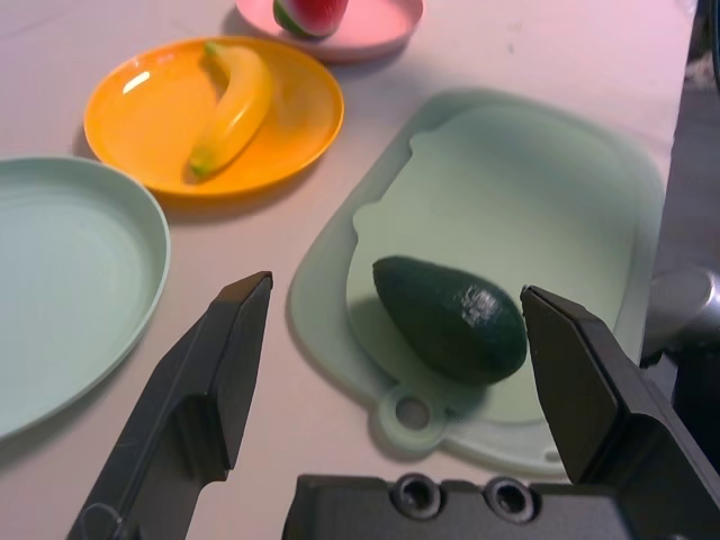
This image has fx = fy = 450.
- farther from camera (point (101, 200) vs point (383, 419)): point (101, 200)
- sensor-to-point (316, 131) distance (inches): 15
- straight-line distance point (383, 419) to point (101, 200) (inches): 10
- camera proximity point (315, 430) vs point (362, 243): point (315, 430)
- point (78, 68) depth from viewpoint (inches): 16
